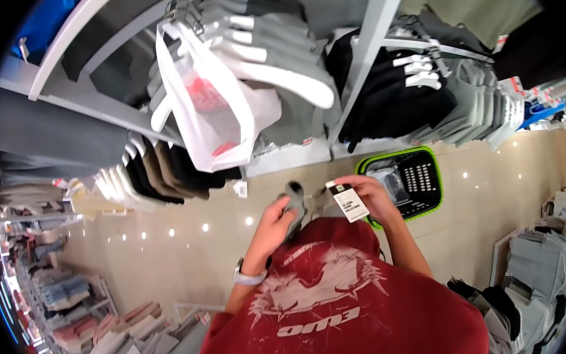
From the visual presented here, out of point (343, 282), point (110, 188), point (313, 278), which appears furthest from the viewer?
point (110, 188)

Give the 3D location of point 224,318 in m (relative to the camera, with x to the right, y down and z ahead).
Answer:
(-0.106, 0.247, 0.285)

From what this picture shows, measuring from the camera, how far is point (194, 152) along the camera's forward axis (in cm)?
32.8

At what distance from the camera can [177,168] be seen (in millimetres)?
722

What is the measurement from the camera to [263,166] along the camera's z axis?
55.56 inches

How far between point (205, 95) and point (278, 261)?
0.376 meters

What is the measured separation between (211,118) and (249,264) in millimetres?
415

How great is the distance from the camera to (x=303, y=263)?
1.203 ft

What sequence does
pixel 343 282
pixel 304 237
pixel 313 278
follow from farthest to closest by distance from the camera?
pixel 304 237, pixel 313 278, pixel 343 282

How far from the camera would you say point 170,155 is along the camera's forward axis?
0.691m

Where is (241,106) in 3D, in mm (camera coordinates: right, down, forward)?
(-66, -111, 302)

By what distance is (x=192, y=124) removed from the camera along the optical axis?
31.1 cm

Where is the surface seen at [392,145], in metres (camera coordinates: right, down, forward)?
(0.787, -0.240, 1.300)

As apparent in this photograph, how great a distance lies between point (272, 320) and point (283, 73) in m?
0.406

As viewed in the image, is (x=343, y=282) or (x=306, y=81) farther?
(x=306, y=81)

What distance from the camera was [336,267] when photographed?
1.022 feet

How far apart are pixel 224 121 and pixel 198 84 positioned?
23.7 centimetres

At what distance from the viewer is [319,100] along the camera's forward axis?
1.211 feet

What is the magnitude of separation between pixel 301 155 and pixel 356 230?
2.996 feet

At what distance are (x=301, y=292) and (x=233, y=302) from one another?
16.6cm

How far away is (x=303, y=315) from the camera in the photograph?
24.4 centimetres

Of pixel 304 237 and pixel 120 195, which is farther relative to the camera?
pixel 120 195
